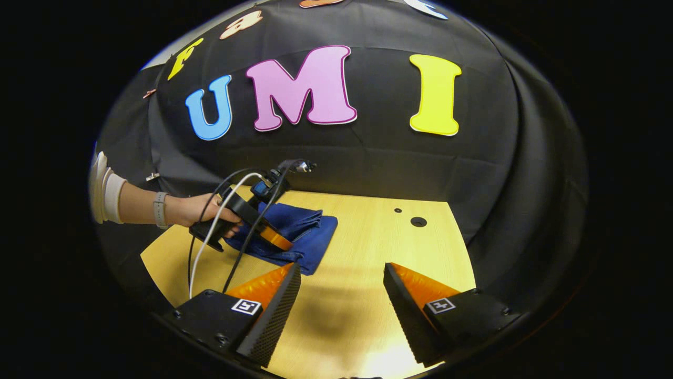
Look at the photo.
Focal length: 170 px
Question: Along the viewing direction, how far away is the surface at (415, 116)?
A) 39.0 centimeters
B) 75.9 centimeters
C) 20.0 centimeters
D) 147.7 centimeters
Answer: A)

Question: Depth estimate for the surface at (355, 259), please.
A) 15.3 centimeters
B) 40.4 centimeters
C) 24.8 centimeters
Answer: B)

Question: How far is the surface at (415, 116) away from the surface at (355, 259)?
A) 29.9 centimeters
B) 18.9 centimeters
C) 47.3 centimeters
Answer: C)

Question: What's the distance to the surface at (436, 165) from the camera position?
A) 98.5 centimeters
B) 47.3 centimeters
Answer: B)

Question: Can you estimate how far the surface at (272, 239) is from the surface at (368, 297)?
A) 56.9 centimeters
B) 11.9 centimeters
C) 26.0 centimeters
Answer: C)

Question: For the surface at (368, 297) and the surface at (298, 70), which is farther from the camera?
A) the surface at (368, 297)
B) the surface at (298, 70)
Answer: B)

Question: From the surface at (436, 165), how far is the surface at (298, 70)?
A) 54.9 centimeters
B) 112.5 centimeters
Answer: A)

